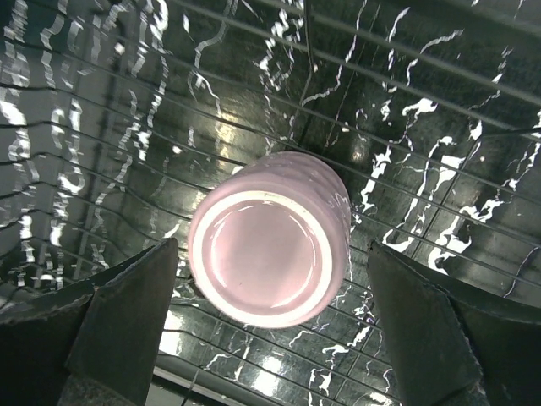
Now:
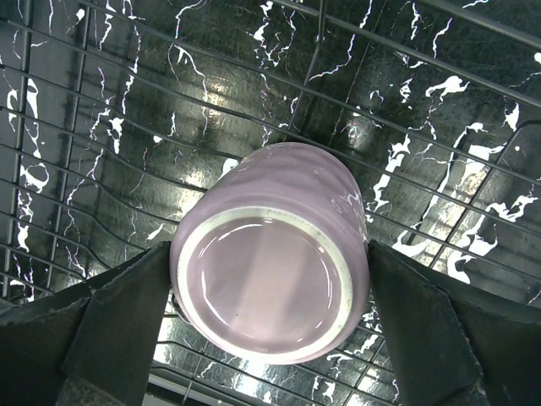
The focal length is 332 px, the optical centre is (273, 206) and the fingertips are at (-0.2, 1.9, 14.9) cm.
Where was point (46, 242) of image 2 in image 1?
[76, 239]
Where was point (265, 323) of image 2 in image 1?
[263, 290]
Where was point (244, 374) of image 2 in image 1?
[247, 366]
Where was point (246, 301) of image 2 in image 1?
[248, 271]
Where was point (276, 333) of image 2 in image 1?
[272, 298]
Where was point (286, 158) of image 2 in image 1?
[284, 160]
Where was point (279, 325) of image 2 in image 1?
[274, 291]
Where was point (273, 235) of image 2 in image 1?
[270, 214]
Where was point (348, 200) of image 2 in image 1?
[336, 196]
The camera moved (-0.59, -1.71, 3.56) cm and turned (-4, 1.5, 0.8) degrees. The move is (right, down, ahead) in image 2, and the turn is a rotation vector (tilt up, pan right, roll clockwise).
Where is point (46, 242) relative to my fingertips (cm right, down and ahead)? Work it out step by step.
In image 1: (76, 239)
Lens distortion: small
Corrected for the turn = (76, 239) rotated by (4, -1.5, -0.8) degrees = (65, 219)
Disparity in y = 219 - 242 = -23 px
Pixels from centre = 219 - 206 = 13 px
Depth = (focal length · move down - pixels from centre · move ahead) / disparity = (332 · (-1.71) - 13 · 3.56) / (-23) = (-567.72 - 46.28) / (-23) = -614 / (-23) = 26.7 cm
Right of the camera ≈ -18.5 cm
Down from the camera ≈ 2.9 cm
From the fingertips = (right, down, depth) - fingertips = (-18.5, 2.9, 26.7) - (-0.2, 1.9, 14.9) = (-18.3, 1.0, 11.8) cm
Between the fingers? no
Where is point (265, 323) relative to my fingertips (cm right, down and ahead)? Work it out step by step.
In image 1: (263, 290)
Lens distortion: small
Corrected for the turn = (263, 290) rotated by (4, -1.5, -0.8) degrees = (256, 266)
Disparity in y = 266 - 323 = -57 px
Pixels from centre = 266 - 206 = 60 px
Depth = (focal length · move down - pixels from centre · move ahead) / disparity = (332 · (-1.71) - 60 · 3.56) / (-57) = (-567.72 - 213.6) / (-57) = -781.32 / (-57) = 13.7 cm
Right of the camera = (x - centre x) · depth / focal length = (265 - 273) · 13.7 / 332 = -0.3 cm
Down from the camera = (y - centre y) · depth / focal length = (323 - 206) · 13.7 / 332 = 4.8 cm
From the fingertips = (right, down, depth) - fingertips = (-0.3, 4.8, 13.7) - (-0.2, 1.9, 14.9) = (-0.1, 2.9, -1.2) cm
Between the fingers? maybe
